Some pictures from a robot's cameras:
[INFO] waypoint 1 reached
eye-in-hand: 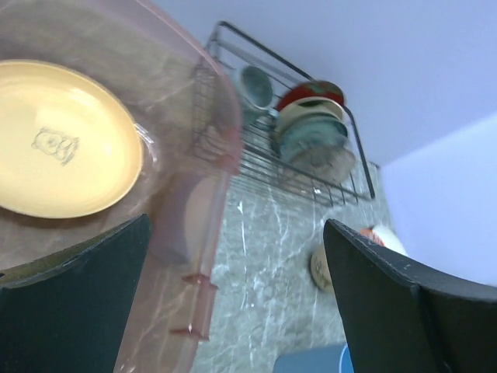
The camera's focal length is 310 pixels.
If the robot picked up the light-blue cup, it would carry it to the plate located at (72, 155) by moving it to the left in the frame.
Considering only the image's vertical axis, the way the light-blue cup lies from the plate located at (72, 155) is up.
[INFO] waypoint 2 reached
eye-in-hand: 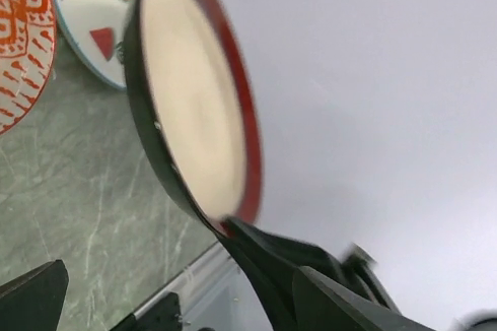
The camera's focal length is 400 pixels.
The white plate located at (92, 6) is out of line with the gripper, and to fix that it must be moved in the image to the right.
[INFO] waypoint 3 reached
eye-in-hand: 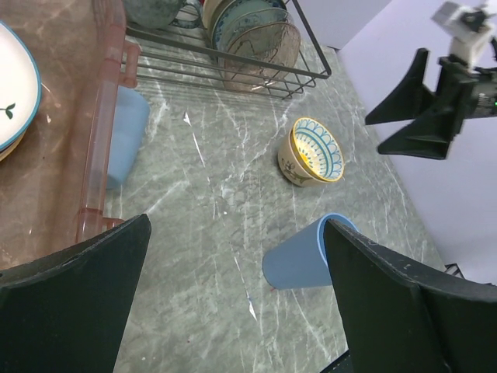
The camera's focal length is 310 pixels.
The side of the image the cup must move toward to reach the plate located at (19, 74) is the left.
